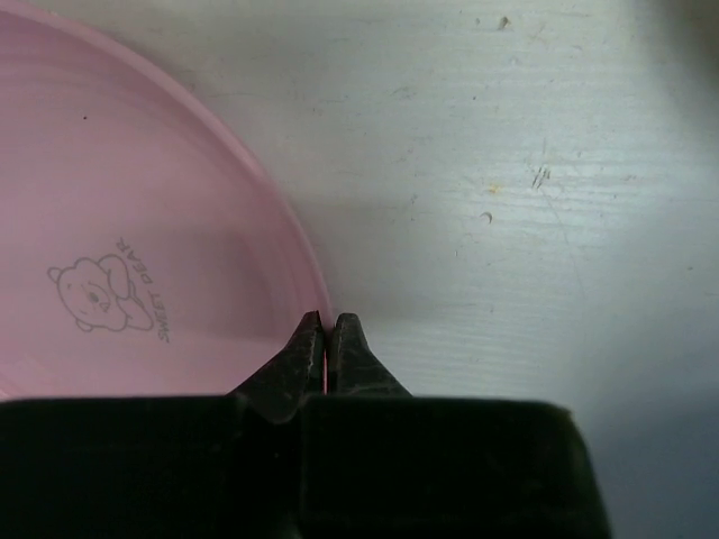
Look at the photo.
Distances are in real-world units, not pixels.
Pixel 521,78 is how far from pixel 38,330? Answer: 20.3 centimeters
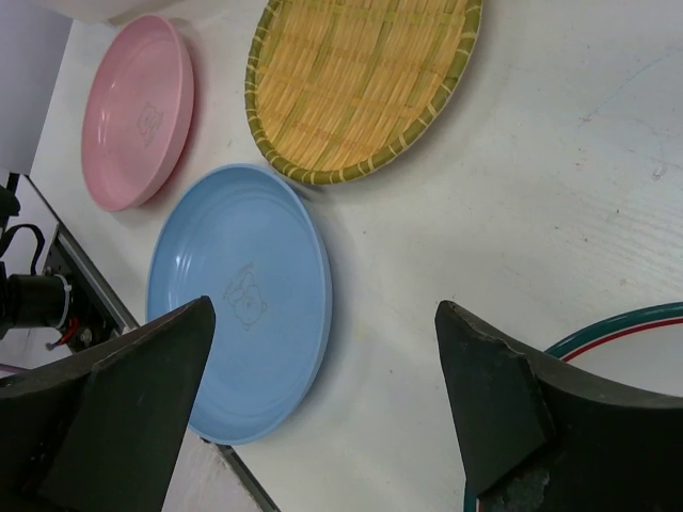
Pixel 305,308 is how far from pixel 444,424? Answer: 11.4 centimeters
